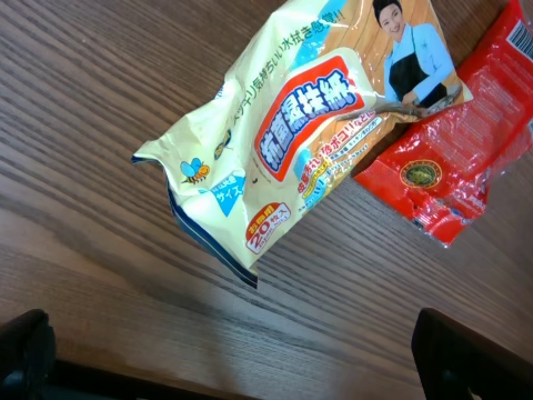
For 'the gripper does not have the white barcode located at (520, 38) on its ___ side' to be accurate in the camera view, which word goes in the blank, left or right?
left
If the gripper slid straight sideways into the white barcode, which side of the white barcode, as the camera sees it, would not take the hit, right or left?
right
